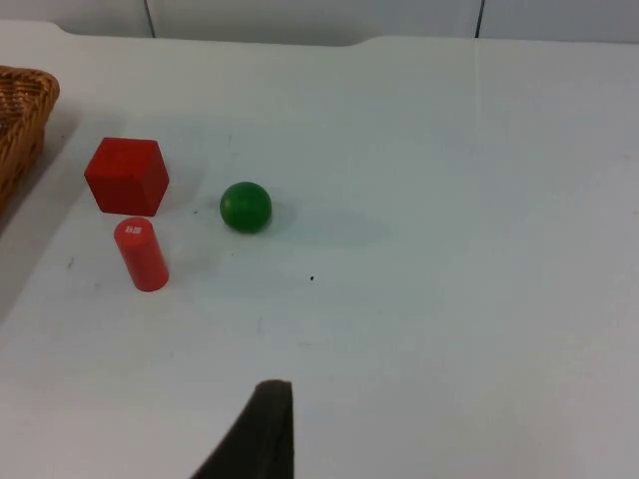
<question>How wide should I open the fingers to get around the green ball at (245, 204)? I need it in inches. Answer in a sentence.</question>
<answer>The physical width of the green ball at (245, 204) comes out to 1.7 inches.</answer>
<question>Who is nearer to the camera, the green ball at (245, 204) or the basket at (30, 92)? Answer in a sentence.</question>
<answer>Of the green ball at (245, 204) and the basket at (30, 92), nearest the camera position is the green ball.</answer>
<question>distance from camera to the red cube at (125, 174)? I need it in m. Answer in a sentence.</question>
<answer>The distance from the camera to the red cube at (125, 174) is 0.506 metres.</answer>
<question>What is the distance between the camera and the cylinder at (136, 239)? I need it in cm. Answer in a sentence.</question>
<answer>From where the picture was taken, the cylinder at (136, 239) is about 44.5 centimetres away.</answer>
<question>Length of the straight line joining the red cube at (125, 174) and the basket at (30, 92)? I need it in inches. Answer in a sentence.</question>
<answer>The estimated distance from the basket at (30, 92) to the red cube at (125, 174) is 6.1 inches.</answer>
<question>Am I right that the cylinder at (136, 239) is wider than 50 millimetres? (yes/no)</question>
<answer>no</answer>
